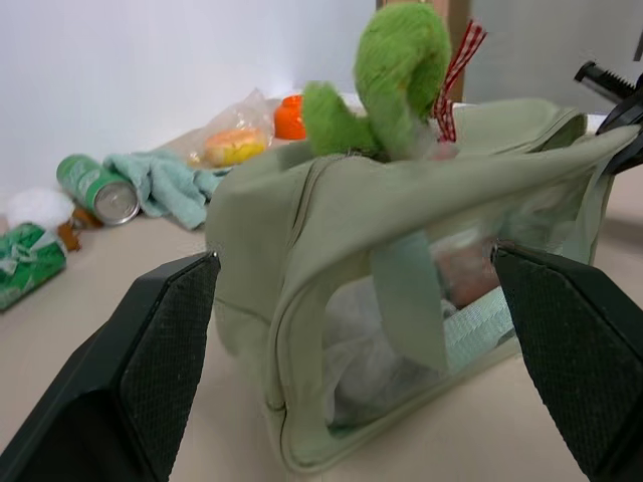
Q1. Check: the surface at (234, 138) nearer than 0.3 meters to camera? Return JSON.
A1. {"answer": false}

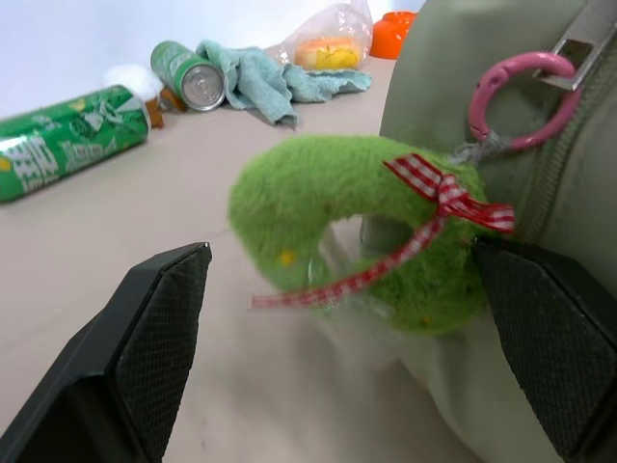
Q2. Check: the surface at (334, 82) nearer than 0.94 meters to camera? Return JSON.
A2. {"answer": true}

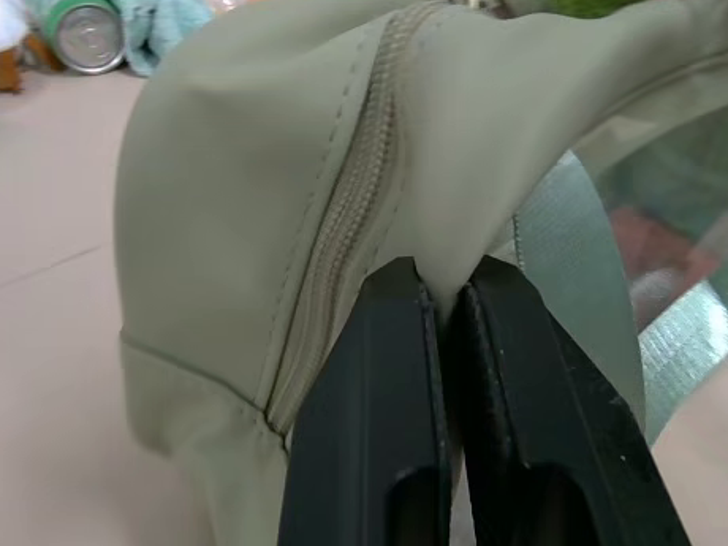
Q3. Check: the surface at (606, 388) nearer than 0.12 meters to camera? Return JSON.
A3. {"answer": true}

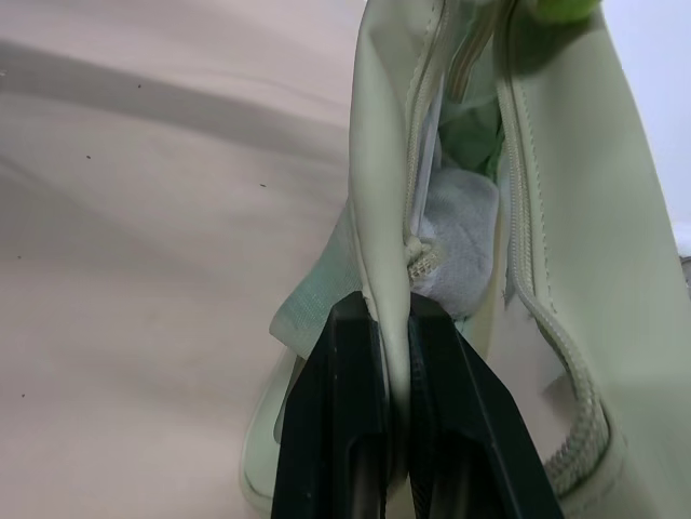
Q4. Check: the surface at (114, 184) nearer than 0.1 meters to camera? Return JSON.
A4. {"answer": false}

